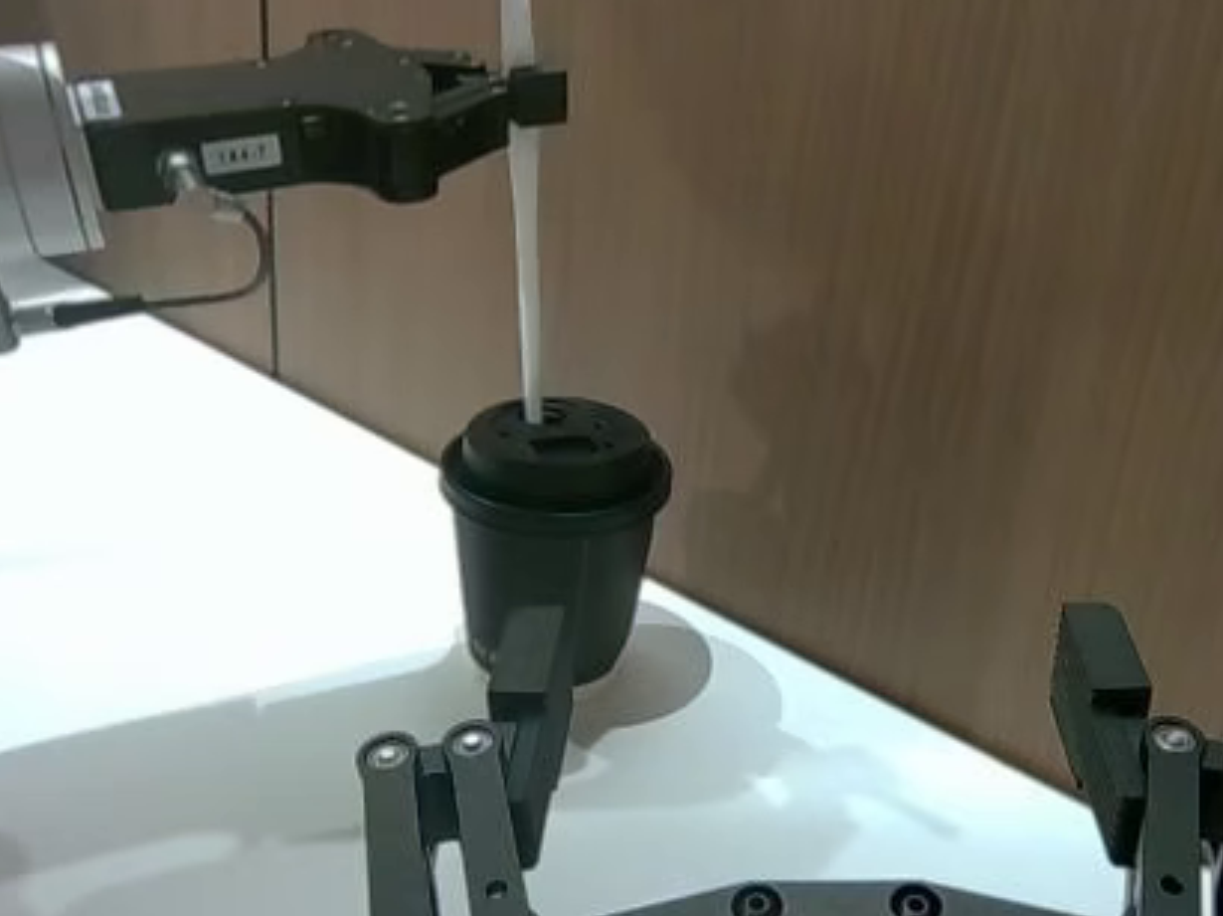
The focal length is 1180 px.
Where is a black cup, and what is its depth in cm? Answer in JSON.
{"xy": [559, 499], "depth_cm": 42.4}
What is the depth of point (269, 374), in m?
0.726
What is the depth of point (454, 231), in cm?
58.7
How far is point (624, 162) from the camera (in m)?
0.508
